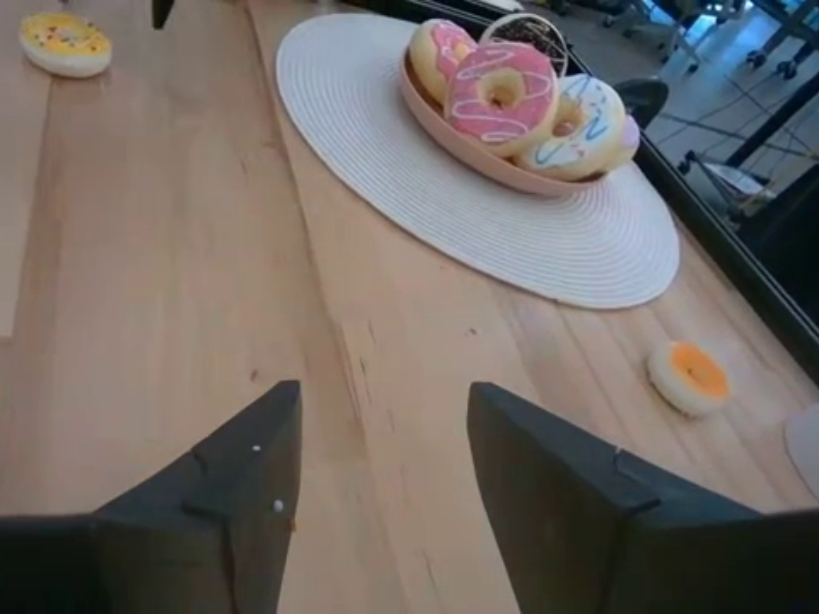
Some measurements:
Query: If you cut out the white-frosted orange toy donut located at [441, 43] and the white donut located at [574, 154] and pasted them in a row keeping their left-to-right order, which would be leftmost, the white donut located at [574, 154] or the white-frosted orange toy donut located at [441, 43]?
(A) the white-frosted orange toy donut
(B) the white donut
Result: (A) the white-frosted orange toy donut
Query: Nudging the yellow donut located at [65, 45] sideways with fingers on its left side in the camera's view: away from the gripper or toward the gripper?
(A) toward the gripper
(B) away from the gripper
Result: (A) toward the gripper
Query: After rotating the image 180 degrees, would the yellow donut located at [65, 45] be shown higher than the white donut located at [574, 154]?
(A) yes
(B) no
Result: (B) no
Query: Would pulling the white donut located at [574, 154] toward the yellow donut located at [65, 45] mean dragging it to the left in the image?
(A) yes
(B) no
Result: (A) yes
